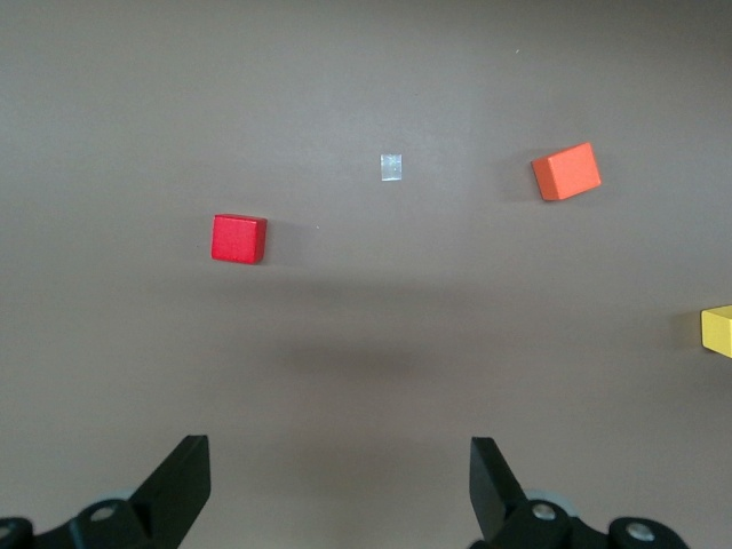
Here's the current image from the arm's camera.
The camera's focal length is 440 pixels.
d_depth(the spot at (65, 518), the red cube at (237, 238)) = 4.2 in.
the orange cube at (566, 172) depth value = 19.1 in.
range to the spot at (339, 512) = 23.8 in.
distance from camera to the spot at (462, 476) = 23.5 in.
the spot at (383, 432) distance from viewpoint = 23.0 in.
